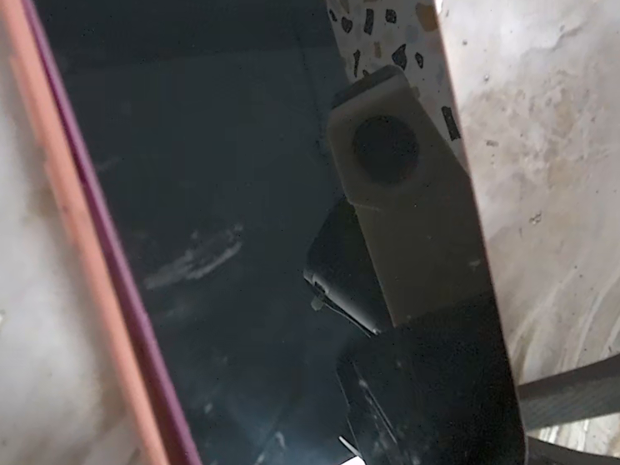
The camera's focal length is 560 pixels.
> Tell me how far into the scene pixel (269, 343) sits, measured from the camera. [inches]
Roughly 3.9 in from the viewpoint.
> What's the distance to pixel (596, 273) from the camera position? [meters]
0.179 m or so.
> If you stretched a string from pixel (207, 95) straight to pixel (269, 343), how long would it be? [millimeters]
I get 42 mm.
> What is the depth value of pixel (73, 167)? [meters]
It's 0.083 m away.
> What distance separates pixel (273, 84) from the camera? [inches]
The depth is 4.1 in.
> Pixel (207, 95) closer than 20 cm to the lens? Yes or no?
Yes
